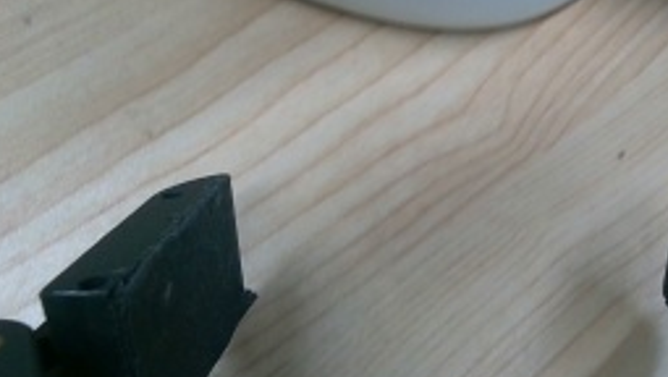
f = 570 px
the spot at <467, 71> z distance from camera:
12.9 cm
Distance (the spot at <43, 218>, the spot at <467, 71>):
9.3 cm
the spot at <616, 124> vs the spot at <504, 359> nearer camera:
The spot at <504, 359>
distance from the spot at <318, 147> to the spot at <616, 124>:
6.6 cm
